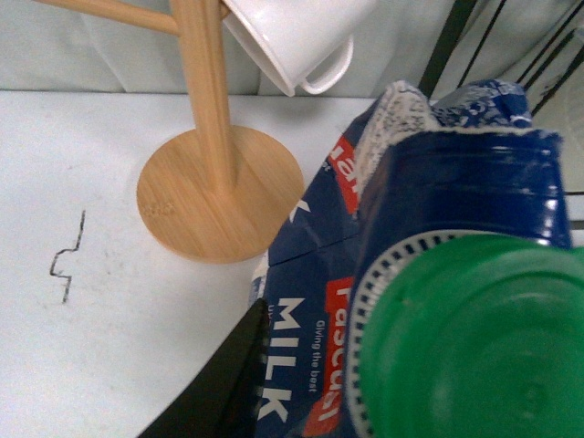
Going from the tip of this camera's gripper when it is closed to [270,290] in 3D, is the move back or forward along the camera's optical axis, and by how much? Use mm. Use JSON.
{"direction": "forward", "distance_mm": 29}

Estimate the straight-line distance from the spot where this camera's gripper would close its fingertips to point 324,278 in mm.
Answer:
10

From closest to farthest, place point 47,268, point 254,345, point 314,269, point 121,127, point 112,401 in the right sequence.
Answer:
point 254,345
point 314,269
point 112,401
point 47,268
point 121,127

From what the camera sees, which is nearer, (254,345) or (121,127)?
(254,345)

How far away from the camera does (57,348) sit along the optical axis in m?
0.222

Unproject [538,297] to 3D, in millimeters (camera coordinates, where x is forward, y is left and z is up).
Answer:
(51, -35, -10)

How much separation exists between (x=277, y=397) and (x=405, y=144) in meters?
0.084

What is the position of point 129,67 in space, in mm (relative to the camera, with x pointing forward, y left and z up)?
(296, 134, 128)

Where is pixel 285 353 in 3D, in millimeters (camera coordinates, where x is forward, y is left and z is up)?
(113, 2, -40)

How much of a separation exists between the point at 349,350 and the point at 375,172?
0.110ft

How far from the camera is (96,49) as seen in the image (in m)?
0.274

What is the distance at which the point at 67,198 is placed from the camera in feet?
0.902

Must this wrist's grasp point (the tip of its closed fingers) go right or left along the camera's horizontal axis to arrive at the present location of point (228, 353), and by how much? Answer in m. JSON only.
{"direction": "left", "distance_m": 0.022}

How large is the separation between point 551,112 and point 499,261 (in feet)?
0.731

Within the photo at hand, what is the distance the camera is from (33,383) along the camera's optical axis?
8.31 inches

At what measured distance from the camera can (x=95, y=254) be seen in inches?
10.01

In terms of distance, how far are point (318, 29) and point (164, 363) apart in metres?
0.206

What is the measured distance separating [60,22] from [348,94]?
237mm

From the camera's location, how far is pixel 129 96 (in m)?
0.333

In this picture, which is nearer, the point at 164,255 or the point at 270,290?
the point at 270,290

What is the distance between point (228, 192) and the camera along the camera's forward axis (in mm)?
268

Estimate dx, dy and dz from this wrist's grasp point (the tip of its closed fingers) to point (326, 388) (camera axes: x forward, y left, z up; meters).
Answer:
(-0.003, 0.000, -0.023)

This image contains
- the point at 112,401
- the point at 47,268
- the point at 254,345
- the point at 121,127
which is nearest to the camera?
the point at 254,345

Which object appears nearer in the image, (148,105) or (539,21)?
(539,21)

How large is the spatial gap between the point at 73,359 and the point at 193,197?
12.8 centimetres

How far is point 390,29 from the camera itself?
0.279 meters

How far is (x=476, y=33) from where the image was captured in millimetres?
262
